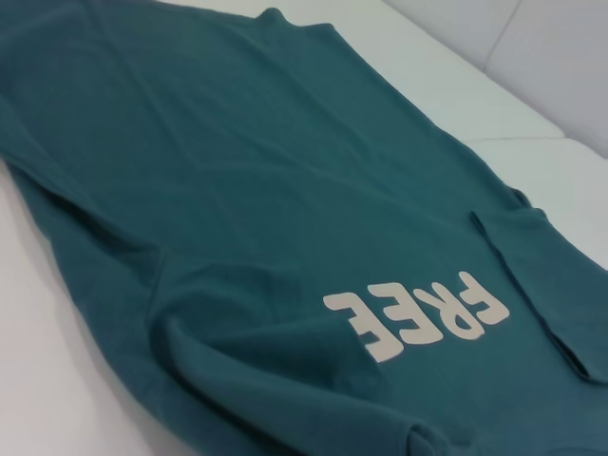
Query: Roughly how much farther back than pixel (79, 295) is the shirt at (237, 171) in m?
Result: 0.144
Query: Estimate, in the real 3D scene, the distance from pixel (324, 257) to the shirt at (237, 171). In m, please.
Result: 0.104
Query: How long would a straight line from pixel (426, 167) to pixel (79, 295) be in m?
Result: 0.361
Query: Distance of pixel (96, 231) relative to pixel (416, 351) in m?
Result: 0.197
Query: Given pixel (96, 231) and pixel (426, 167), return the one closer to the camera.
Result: pixel (96, 231)
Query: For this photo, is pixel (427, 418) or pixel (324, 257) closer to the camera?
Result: pixel (427, 418)
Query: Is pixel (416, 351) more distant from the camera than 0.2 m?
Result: Yep.
